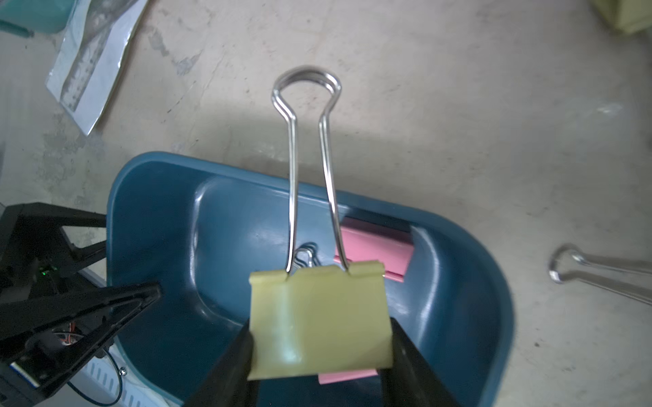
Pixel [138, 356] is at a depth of 0.176 m.
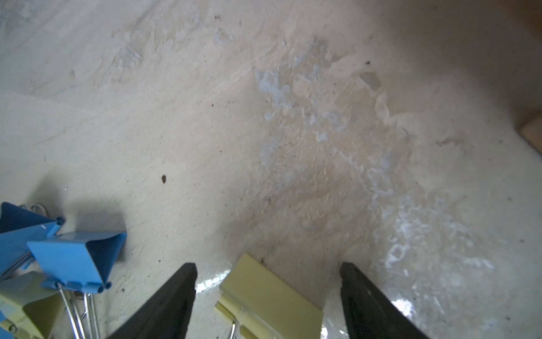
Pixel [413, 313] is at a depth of 0.091 m.
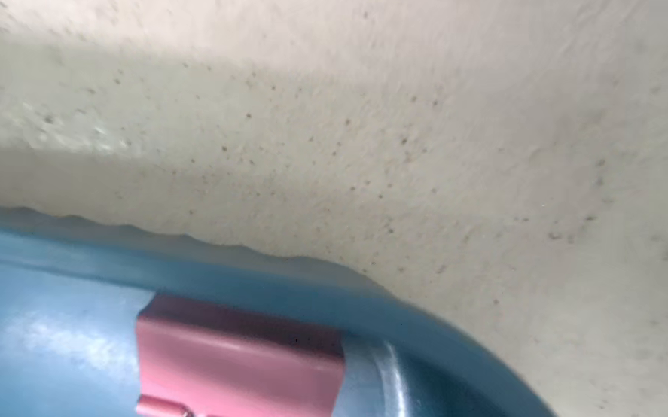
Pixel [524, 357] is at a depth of 0.154 m.
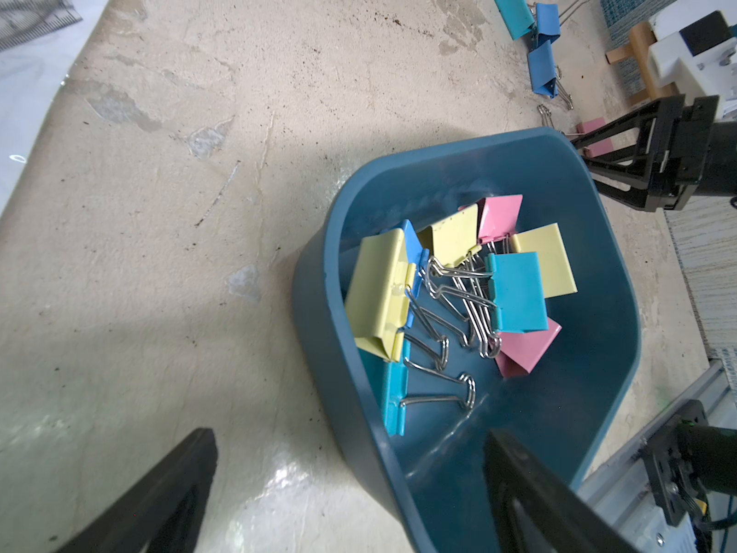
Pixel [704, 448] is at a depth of 0.338 m.
